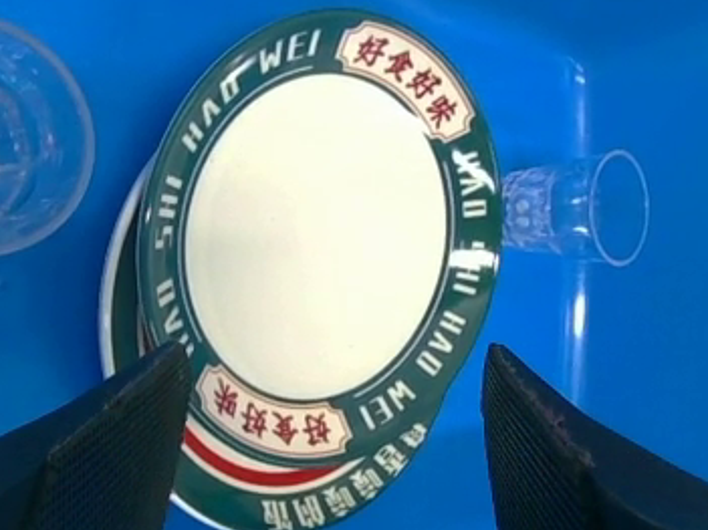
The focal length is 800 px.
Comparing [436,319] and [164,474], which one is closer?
[164,474]

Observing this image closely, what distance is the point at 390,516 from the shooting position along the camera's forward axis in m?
0.417

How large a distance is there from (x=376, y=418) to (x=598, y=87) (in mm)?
282

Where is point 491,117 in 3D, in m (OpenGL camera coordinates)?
(0.081, 0.087, -0.466)

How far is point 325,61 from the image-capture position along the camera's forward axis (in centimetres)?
33.4

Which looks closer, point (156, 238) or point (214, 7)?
point (156, 238)

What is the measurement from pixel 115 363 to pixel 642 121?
0.370 metres

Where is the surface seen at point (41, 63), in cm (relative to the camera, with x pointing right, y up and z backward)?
(-11.2, 7.2, -28.4)

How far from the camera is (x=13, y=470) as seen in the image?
0.280 ft

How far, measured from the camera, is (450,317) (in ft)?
1.327

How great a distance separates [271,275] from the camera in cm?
34.0

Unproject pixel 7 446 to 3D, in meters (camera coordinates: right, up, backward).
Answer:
(-0.042, -0.022, -0.095)

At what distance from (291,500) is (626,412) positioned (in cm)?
26.9

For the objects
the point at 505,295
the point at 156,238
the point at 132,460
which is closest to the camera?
the point at 132,460

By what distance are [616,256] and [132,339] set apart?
0.910ft

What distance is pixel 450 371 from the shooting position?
401 mm

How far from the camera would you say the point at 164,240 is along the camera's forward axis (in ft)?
0.964

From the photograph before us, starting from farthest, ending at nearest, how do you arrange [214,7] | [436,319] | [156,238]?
1. [436,319]
2. [214,7]
3. [156,238]

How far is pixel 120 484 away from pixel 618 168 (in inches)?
15.42

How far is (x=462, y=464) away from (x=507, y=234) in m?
0.136

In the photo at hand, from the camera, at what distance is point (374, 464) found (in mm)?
378

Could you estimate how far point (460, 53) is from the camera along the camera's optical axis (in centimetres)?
44.6
